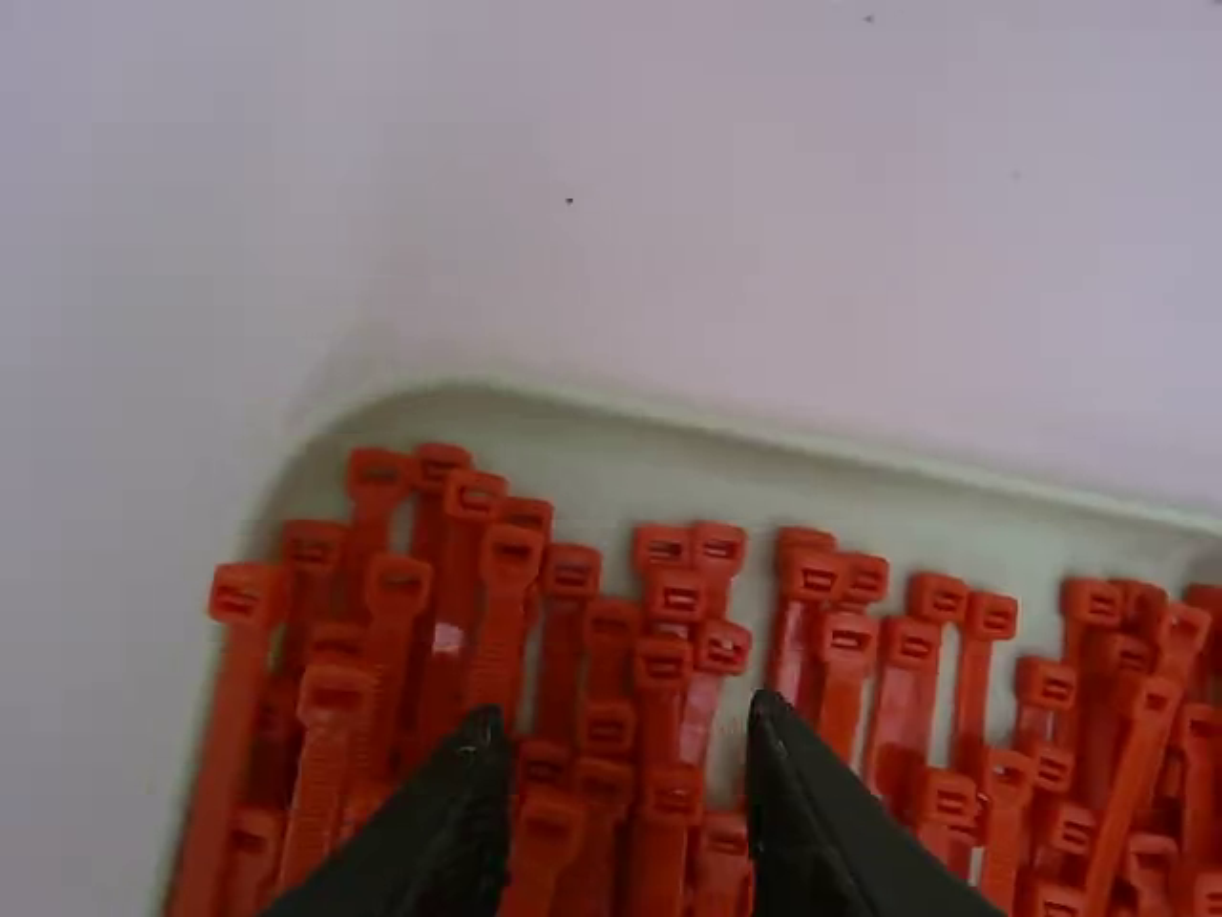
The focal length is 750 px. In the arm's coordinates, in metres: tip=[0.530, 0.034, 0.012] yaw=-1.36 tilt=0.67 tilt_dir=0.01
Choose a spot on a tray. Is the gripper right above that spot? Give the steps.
Tray: at (573, 411)
Spot straight below the gripper: (608, 713)
Offset right in the image ≈ -0.006 m
Offset up in the image ≈ 0.049 m
Image right, in the arm's axes = (cos(yaw), sin(yaw)) = (cos(-1.36), sin(-1.36)) = (0.209, -0.978)
Image up, in the arm's axes = (-sin(yaw), cos(yaw)) = (0.978, 0.209)
Move = offset right × image right + offset up × image up = -0.006 × (0.209, -0.978) + 0.049 × (0.978, 0.209) = (0.047, 0.016) m
Target = tip + move = (0.530, 0.034) + (0.047, 0.016) = (0.577, 0.050) m
Distance to move = √(0.047² + 0.016²) = 0.050 m
Lined up (within 0.02 m)? 0.050 ≥ 0.02, so no
